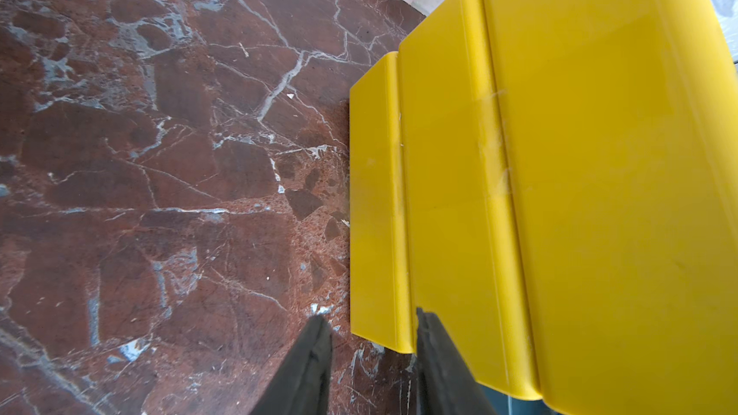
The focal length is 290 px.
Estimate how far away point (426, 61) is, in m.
0.186
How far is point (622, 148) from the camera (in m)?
0.099
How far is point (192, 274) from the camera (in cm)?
18.5
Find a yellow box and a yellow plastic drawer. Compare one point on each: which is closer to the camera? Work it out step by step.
Yellow box: pixel (379, 290), depth ≈ 19.9 cm
Yellow plastic drawer: pixel (465, 269), depth ≈ 14.3 cm
Depths: 14.3 < 19.9
Answer: yellow plastic drawer
